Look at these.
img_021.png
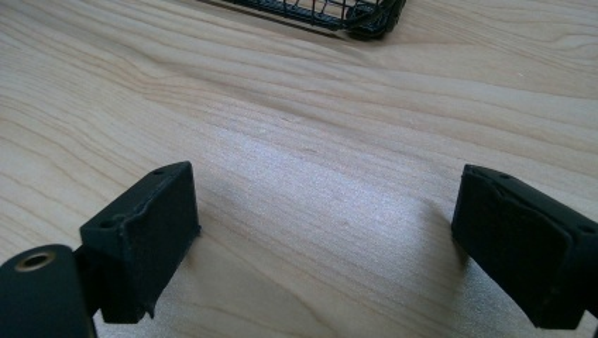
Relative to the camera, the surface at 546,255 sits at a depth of 6.1cm.
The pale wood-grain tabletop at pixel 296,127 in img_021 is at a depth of 11.7cm.
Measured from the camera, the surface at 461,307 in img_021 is 9.0cm away.
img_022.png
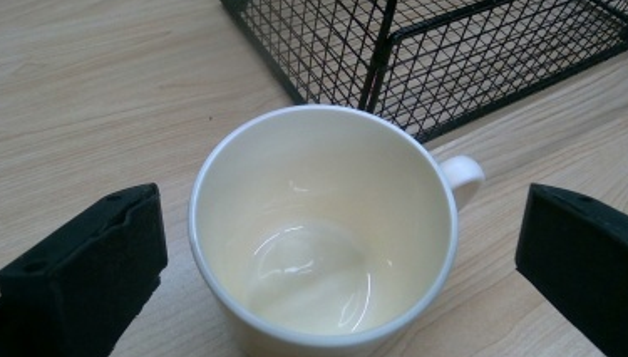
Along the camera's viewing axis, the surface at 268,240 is 19.7cm out.
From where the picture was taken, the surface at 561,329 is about 18.8cm away.
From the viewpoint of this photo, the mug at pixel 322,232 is 20.4cm away.
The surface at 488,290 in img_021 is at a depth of 9.2cm.
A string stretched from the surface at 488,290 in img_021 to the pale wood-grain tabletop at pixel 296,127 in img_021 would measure 8.3cm.
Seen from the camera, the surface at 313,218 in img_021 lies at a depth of 10.1cm.
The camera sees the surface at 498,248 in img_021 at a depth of 7.4cm.
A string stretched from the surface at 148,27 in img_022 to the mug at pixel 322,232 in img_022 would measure 21.9cm.
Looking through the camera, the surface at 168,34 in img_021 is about 13.8cm away.
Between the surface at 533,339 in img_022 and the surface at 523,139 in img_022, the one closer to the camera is the surface at 533,339 in img_022.
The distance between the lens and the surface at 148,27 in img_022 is 28.3cm.
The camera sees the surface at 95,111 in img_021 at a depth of 11.9cm.
